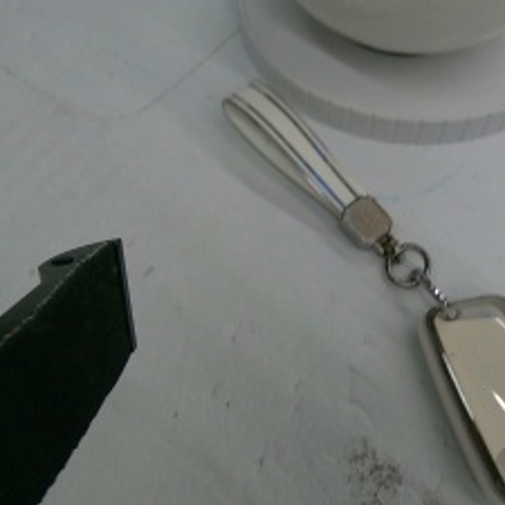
Along whichever side is longest, how long is the white strap @ (265, 120)? Give it in cm. Just the number.
Answer:
6.6
I'm about to grab the white strap @ (265, 120). How wide is it? Give it in cm. Just the number.
Answer:
2.0
The white strap @ (265, 120) — depth? Give it in cm. Just the number.
Answer:
19.6
